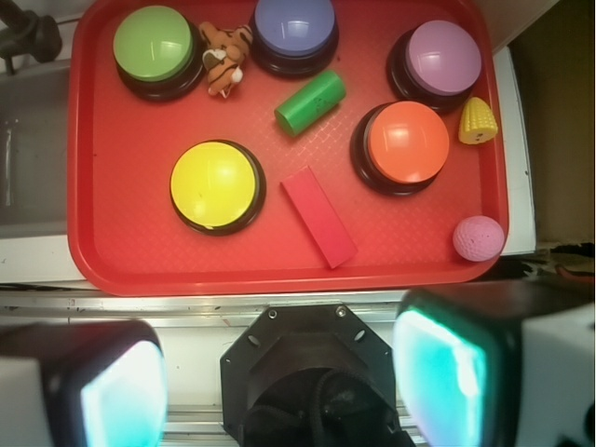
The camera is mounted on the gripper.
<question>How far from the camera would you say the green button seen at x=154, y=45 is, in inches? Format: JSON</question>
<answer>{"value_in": 10.3}</answer>
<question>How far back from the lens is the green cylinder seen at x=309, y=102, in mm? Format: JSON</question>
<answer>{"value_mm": 266}</answer>
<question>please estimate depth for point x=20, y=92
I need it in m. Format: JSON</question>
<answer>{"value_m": 0.294}</answer>
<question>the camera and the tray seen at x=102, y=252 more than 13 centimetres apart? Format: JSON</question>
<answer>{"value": true}</answer>
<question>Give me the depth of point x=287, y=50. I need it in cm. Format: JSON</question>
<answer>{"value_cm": 26.5}</answer>
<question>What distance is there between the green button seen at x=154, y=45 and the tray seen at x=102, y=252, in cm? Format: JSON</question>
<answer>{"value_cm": 19.6}</answer>
